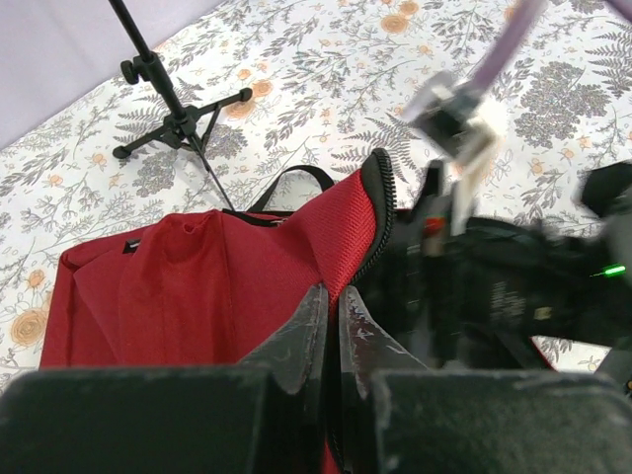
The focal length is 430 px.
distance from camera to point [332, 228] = 0.146 m.
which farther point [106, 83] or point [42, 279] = Point [106, 83].
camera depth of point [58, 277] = 0.455 m.
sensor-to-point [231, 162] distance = 0.542 m.
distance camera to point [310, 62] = 0.602 m.
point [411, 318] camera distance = 0.201 m.
